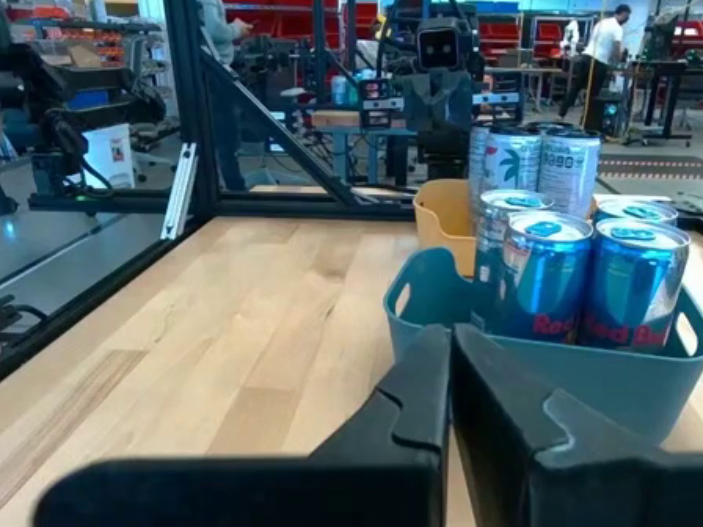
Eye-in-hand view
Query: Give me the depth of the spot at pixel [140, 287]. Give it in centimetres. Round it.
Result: Approximately 57 cm
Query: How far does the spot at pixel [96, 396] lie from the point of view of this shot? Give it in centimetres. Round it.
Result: Approximately 39 cm
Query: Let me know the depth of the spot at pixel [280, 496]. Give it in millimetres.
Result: Approximately 36 mm
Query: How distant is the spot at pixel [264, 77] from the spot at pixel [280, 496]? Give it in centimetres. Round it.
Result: Approximately 318 cm
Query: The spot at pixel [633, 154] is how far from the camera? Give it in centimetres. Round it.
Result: Approximately 488 cm
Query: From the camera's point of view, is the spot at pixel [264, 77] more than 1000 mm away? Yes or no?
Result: Yes
